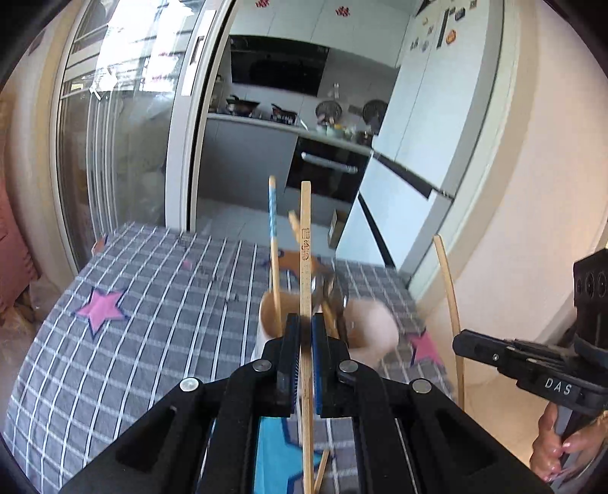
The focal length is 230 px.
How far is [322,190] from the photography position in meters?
1.924

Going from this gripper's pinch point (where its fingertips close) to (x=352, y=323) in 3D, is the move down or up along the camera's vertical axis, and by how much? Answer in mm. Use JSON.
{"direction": "down", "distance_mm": 47}

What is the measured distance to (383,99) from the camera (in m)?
1.843

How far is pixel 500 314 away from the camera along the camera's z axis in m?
0.375

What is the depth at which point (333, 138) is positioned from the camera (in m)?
1.690

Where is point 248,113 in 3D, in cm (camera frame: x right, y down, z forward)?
(-51.7, -129.4, 173.8)

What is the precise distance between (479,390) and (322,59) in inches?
90.95

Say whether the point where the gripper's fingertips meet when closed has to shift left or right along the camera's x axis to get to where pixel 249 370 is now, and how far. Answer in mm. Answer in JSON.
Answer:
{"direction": "left", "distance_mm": 20}

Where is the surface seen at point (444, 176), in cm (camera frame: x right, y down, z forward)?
(36.8, -22.3, 52.0)

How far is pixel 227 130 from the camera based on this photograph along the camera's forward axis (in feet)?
5.381

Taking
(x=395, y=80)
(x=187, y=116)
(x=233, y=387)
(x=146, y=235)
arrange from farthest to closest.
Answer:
(x=395, y=80) → (x=146, y=235) → (x=187, y=116) → (x=233, y=387)

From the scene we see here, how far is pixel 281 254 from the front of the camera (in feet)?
1.868

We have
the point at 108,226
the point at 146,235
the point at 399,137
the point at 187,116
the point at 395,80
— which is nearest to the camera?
the point at 187,116

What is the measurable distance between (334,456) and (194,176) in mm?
629

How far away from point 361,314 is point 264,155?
1779 millimetres

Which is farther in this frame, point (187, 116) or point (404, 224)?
point (404, 224)

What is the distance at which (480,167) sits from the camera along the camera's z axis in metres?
0.377

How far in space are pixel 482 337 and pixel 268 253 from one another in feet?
1.586

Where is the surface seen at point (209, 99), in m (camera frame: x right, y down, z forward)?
(-0.226, -0.374, 0.417)

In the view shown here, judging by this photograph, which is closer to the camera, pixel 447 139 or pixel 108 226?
pixel 447 139

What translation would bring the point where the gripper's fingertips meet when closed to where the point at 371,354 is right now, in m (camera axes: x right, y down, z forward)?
(0.069, 0.065, 0.099)

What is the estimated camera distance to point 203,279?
1.389 feet

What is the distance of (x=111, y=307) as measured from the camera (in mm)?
293

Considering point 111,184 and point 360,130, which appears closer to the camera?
point 111,184

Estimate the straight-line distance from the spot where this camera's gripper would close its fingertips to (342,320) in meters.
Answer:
0.160

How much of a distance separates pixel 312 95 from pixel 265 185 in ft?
3.369

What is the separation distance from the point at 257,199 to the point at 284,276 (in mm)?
1630
